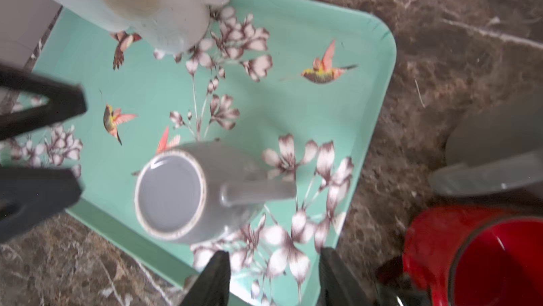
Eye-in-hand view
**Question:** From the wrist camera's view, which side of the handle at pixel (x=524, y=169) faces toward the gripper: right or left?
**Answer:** Left.

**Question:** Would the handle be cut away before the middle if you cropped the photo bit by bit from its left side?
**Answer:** No.

